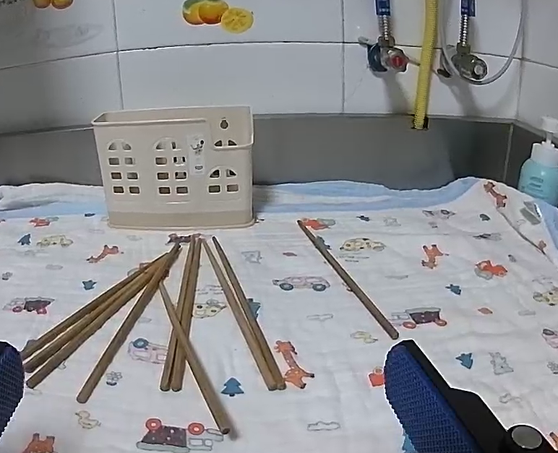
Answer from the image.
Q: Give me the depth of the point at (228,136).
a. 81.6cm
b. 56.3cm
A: b
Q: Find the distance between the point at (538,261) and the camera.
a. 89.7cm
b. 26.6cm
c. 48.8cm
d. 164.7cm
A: c
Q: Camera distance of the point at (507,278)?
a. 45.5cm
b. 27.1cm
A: a
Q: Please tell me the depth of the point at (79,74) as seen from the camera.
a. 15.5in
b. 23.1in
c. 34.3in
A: b
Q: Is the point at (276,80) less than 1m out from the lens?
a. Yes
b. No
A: a
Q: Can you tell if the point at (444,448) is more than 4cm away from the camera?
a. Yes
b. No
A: a
